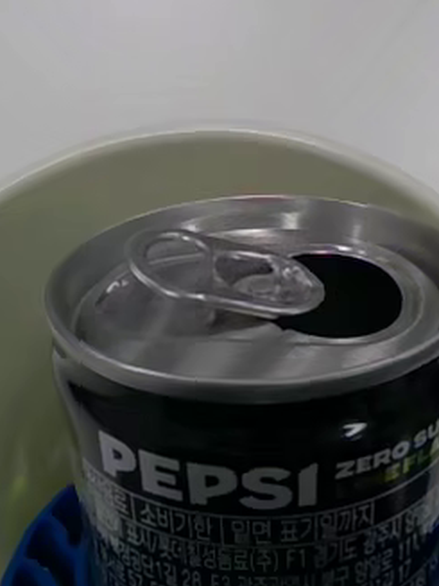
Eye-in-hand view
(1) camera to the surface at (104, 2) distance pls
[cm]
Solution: Roughly 53.3 cm.
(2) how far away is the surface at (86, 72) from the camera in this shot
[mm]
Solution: Roughly 509 mm.
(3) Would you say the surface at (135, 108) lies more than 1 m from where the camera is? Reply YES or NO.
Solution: NO.
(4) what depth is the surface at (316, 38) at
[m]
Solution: Roughly 0.518 m.
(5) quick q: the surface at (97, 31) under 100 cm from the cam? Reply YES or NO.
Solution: YES.
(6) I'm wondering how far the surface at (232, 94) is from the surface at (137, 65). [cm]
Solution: Roughly 7.3 cm.
